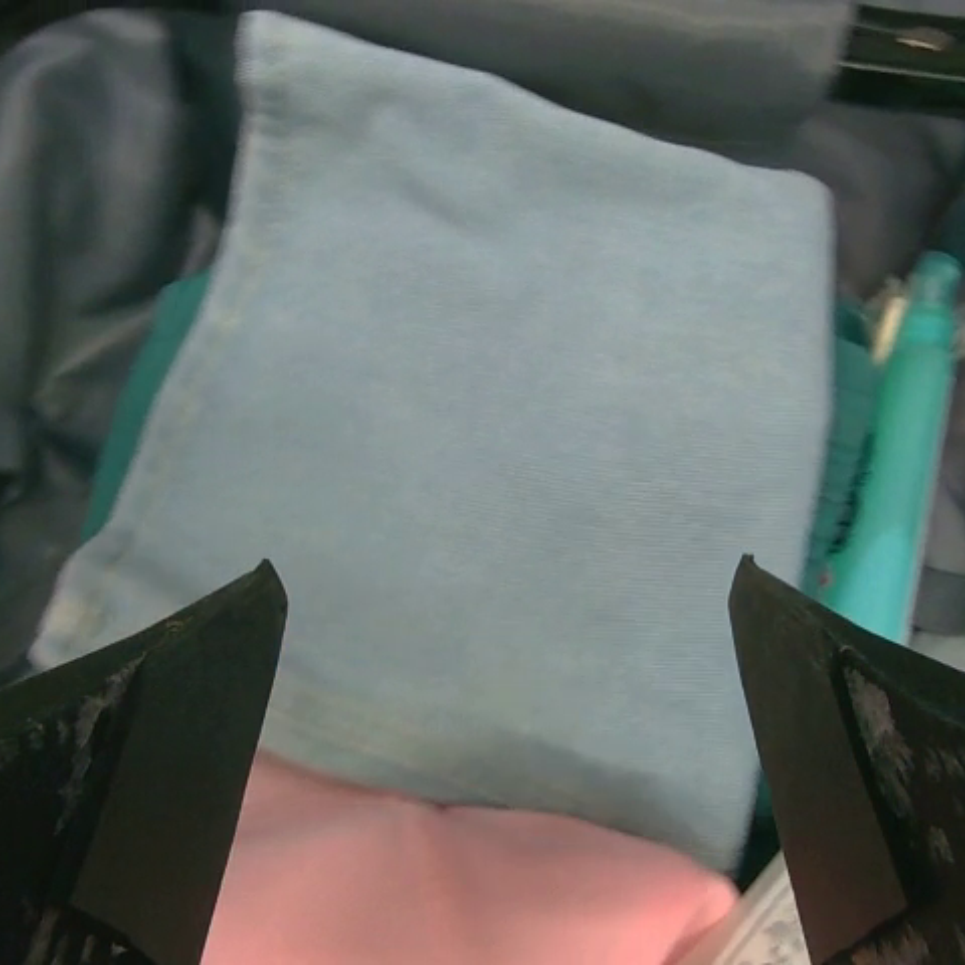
side offset from the gripper to the teal garment at 179,300 - Left: 13.1 cm
lateral move to align with the pale blue cloth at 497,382 - Left: 0.6 cm
the teal tube left-right relation to gripper - Right
